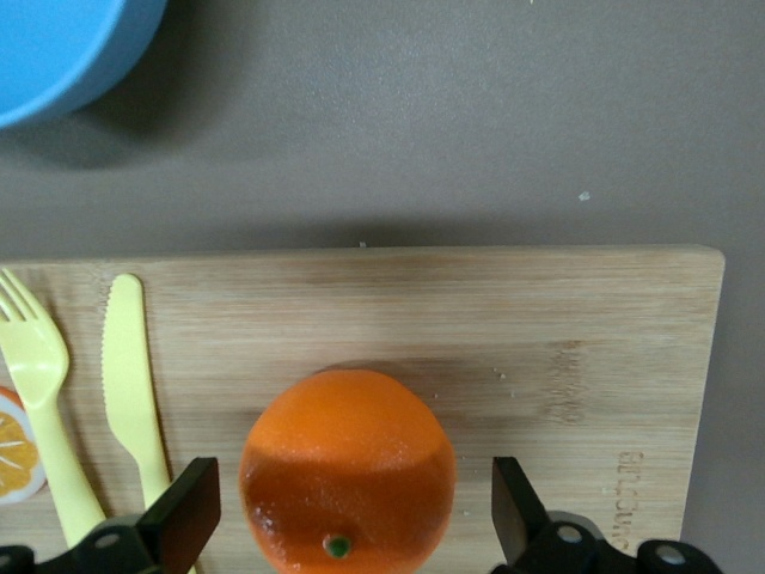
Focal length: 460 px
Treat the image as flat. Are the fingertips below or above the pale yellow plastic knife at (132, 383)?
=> The fingertips appear below the pale yellow plastic knife at (132, 383) in the image.
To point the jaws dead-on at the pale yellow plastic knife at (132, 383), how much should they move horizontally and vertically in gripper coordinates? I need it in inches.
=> Move 3.7 in to the left and 0.9 in up.
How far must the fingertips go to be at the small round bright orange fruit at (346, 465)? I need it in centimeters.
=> 2.4 cm, roughly.
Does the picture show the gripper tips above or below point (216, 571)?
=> The gripper tips appear above point (216, 571) in the picture.
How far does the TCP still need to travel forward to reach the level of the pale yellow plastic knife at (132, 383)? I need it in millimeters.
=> About 26 mm, forward only.
